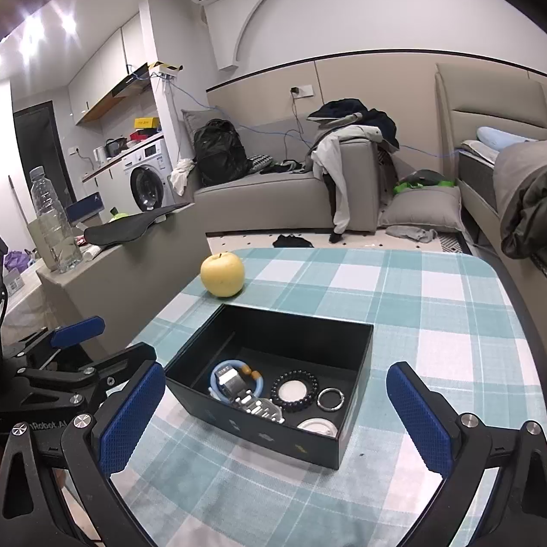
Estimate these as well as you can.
Question: In image coordinates, is the box at pixel (x=275, y=344) located right or left of the plastic bottle?
Answer: Right

Question: Which is it in the photo: is the plastic bottle to the left or to the right of the yellow apple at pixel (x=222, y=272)?
Answer: Left

Question: Does the yellow apple measure narrower than 10cm? Answer yes or no.
Answer: Yes

Question: Considering only the image's vertical axis, to reach the box at pixel (x=275, y=344), which way does the plastic bottle need to move?
Answer: Down

